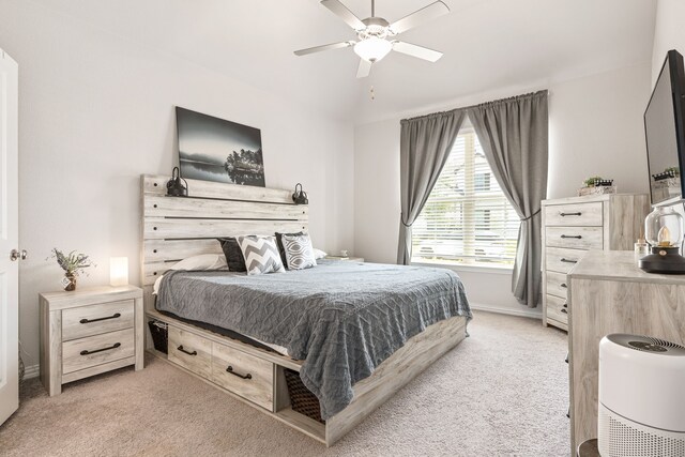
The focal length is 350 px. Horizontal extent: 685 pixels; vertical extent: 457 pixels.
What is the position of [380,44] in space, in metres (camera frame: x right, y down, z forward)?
(0.26, -1.27, 2.40)

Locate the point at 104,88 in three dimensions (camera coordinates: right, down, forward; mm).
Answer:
(-1975, -1163, 2889)

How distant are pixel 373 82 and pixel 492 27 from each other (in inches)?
64.2

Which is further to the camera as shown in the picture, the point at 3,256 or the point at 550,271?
the point at 550,271

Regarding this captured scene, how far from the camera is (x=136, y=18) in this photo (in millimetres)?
2934

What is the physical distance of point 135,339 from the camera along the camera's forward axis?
2.63 meters

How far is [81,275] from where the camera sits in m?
2.75

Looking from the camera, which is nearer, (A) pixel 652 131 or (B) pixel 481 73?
(A) pixel 652 131

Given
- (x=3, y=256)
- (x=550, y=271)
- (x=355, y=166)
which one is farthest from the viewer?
(x=355, y=166)

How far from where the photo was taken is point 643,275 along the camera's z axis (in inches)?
49.4

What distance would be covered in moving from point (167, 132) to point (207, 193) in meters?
0.66

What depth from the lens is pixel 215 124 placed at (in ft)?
11.9

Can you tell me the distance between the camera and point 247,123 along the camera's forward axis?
400 cm

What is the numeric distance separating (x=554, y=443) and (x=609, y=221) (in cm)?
223

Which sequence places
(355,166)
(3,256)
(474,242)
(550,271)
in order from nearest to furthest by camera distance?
(3,256) → (550,271) → (474,242) → (355,166)

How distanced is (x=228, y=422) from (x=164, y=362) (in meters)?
1.17

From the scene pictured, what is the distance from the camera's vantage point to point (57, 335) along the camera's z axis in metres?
2.27

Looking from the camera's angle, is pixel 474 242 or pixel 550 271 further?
pixel 474 242

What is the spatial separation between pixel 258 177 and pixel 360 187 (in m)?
1.95

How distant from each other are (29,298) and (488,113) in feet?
15.9

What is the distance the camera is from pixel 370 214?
5414 mm

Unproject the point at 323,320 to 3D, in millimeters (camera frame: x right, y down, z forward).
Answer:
(-96, 473, 1791)

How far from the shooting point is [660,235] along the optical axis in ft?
4.59
